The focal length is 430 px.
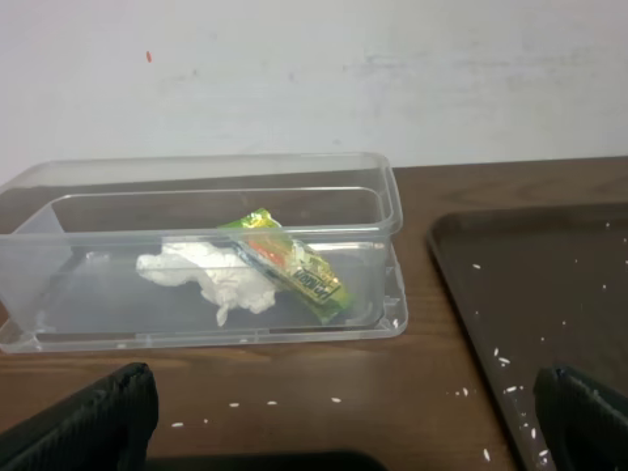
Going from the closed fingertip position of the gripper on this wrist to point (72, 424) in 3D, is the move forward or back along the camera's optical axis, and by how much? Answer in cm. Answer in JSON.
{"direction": "back", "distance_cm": 2.1}

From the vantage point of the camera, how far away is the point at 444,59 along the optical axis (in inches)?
21.35

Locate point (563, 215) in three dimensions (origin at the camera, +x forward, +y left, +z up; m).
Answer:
(0.449, -0.276, 0.022)

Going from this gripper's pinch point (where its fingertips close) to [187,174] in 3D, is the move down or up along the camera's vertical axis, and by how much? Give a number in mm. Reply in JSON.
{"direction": "up", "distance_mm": 90}

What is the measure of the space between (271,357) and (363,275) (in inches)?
3.71

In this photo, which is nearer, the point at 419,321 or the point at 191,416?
the point at 191,416

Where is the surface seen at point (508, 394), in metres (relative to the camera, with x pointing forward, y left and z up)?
(0.273, -0.130, -0.106)

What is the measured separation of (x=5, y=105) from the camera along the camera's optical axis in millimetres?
570

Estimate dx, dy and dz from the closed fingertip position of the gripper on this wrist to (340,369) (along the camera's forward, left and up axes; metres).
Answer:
(0.213, -0.014, -0.064)

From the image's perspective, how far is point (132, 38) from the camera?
530 mm

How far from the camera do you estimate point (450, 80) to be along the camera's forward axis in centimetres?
55.6

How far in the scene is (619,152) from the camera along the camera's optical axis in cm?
60.9

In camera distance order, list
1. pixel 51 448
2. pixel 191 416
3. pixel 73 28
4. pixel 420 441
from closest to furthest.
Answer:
1. pixel 51 448
2. pixel 420 441
3. pixel 191 416
4. pixel 73 28

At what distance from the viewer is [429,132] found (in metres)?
0.592

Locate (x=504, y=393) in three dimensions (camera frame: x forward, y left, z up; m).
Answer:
(0.273, -0.127, -0.105)

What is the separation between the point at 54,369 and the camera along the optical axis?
33.1 centimetres

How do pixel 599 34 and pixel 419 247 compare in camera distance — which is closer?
pixel 419 247

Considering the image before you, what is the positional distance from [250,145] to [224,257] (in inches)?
13.12

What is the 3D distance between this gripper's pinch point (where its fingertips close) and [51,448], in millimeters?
54

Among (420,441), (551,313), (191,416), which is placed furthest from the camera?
(551,313)

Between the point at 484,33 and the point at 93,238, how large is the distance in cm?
50.7

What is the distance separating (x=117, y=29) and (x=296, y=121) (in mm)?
238

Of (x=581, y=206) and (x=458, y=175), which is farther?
(x=458, y=175)

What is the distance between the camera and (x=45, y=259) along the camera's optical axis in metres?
0.303

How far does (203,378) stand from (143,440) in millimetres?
227

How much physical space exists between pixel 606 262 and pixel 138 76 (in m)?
0.575

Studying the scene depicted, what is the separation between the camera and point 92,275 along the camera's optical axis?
0.310 metres
